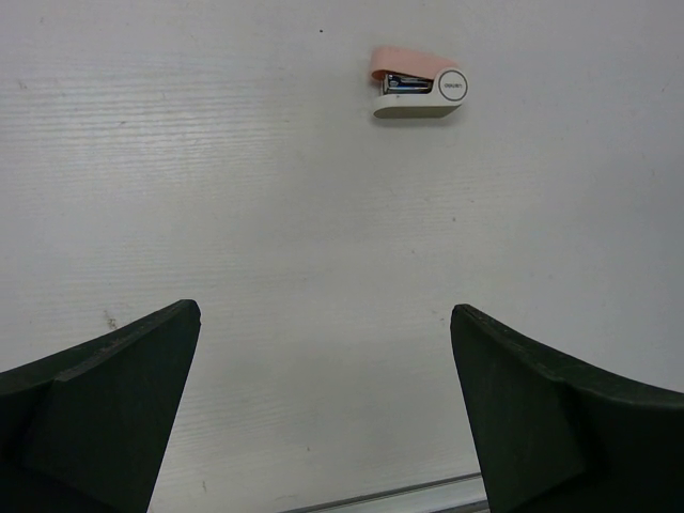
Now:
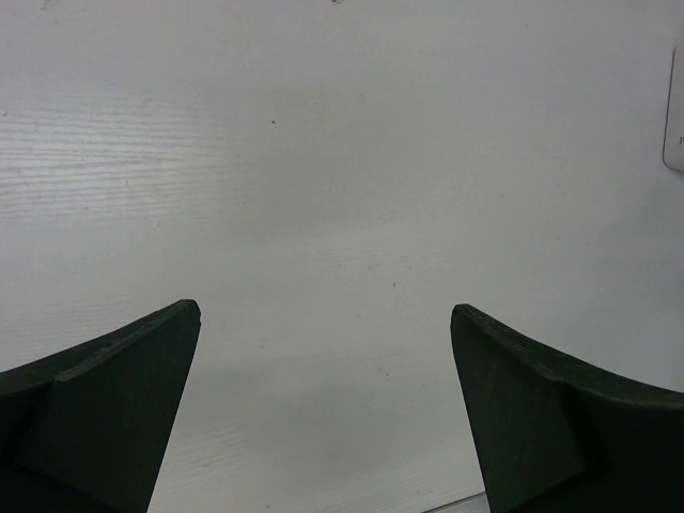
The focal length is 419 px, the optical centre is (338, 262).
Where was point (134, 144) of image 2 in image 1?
[171, 54]
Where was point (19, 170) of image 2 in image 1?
[56, 80]
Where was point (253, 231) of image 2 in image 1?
[297, 152]
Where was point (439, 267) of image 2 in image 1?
[506, 201]
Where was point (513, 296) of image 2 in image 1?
[593, 239]
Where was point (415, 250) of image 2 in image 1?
[478, 180]
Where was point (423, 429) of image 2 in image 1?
hidden
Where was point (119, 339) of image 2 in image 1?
on the gripper
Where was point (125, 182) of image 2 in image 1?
[162, 95]
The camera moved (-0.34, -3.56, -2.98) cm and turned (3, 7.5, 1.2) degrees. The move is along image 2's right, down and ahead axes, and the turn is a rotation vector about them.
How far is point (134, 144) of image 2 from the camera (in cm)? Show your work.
Same point in image 1: (171, 54)
Lens distortion: small
Corrected for the turn = (171, 54) rotated by (-3, -7.5, -1.2) degrees = (104, 73)
Disparity in y = 73 − 144 = -71 px
Pixels from centre = 73 − 262 = -189 px
Depth = (focal length × move down − pixels from centre × move ahead) ÷ disparity = (419 × (-3.56) − (-189) × (-2.98)) ÷ (-71) = (-1491.64 − 563.22) ÷ (-71) = -2054.86 ÷ (-71) = 28.9 cm
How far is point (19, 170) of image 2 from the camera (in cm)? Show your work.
Same point in image 1: (56, 80)
Lens distortion: small
Corrected for the turn = (56, 80) rotated by (-3, -7.5, -1.2) degrees = (-28, 95)
Disparity in y = 95 − 170 = -75 px
Pixels from centre = 95 − 262 = -167 px
Depth = (focal length × move down − pixels from centre × move ahead) ÷ disparity = (419 × (-3.56) − (-167) × (-2.98)) ÷ (-75) = (-1491.64 − 497.66) ÷ (-75) = -1989.3 ÷ (-75) = 26.5 cm
